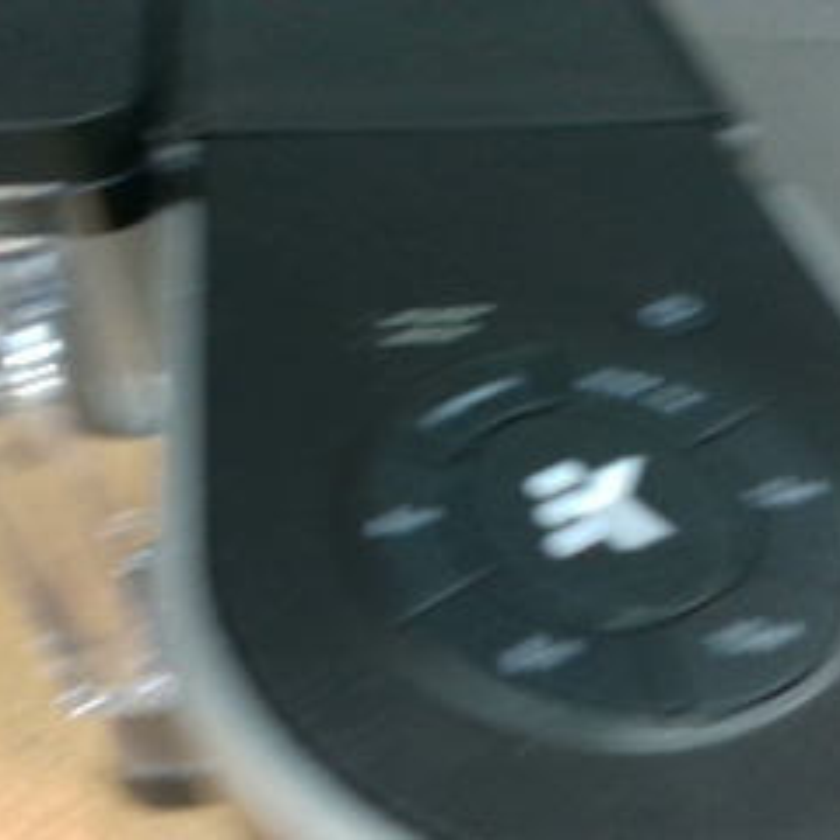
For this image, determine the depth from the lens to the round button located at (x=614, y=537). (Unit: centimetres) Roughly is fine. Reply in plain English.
The z-distance from the camera to the round button located at (x=614, y=537) is 14 cm.

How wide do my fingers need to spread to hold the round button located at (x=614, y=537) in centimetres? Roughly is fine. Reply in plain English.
The round button located at (x=614, y=537) measures 4 cm across.

